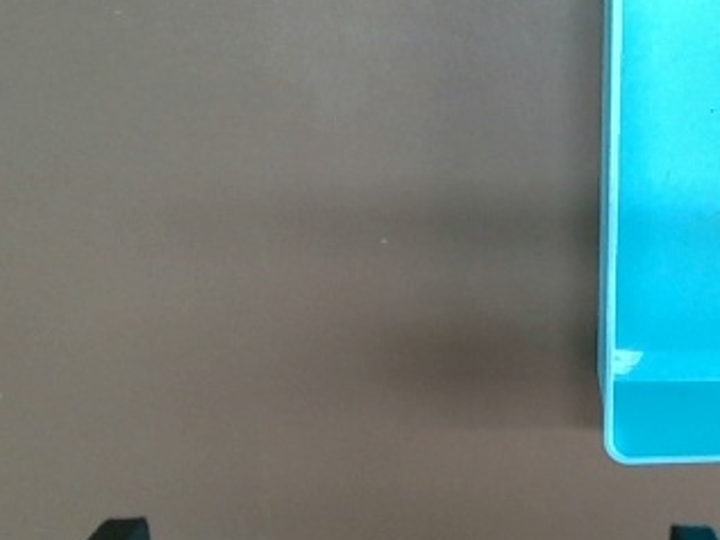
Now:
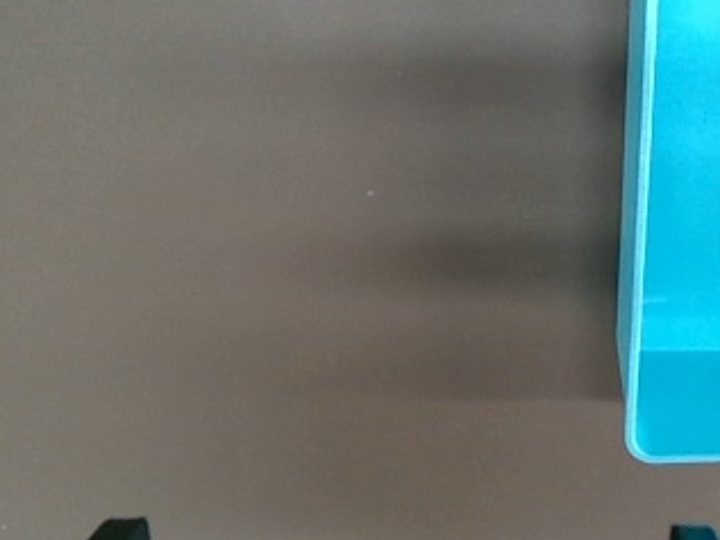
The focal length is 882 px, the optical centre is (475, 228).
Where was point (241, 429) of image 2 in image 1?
[263, 456]
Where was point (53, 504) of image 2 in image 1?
[87, 529]
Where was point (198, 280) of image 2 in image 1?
[231, 317]
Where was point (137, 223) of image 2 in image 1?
[181, 266]
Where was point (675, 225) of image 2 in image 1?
[645, 269]
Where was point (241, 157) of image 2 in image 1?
[274, 209]
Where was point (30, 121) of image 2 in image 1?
[95, 177]
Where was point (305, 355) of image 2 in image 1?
[322, 385]
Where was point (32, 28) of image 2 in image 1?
[104, 99]
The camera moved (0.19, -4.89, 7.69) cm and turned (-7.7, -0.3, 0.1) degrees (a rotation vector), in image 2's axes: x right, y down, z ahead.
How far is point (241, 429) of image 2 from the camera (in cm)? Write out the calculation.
In image 1: (263, 456)
Lens distortion: small
Corrected for the turn = (263, 456) rotated by (7.7, 0.3, -0.1) degrees = (273, 333)
Disparity in y = 333 - 429 = -96 px
Pixels from centre = 333 - 228 = 105 px
Depth = (focal length * move down - pixels from centre * move ahead) / disparity = (882 * (-4.89) - 105 * 7.69) / (-96) = (-4312.98 - 807.45) / (-96) = -5120.43 / (-96) = 53.3 cm
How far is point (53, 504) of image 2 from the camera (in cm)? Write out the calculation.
In image 1: (87, 529)
Lens distortion: small
Corrected for the turn = (87, 529) rotated by (7.7, 0.3, -0.1) degrees = (107, 402)
Disparity in y = 402 - 504 = -102 px
Pixels from centre = 402 - 228 = 174 px
Depth = (focal length * move down - pixels from centre * move ahead) / disparity = (882 * (-4.89) - 174 * 7.69) / (-102) = (-4312.98 - 1338.06) / (-102) = -5651.04 / (-102) = 55.4 cm
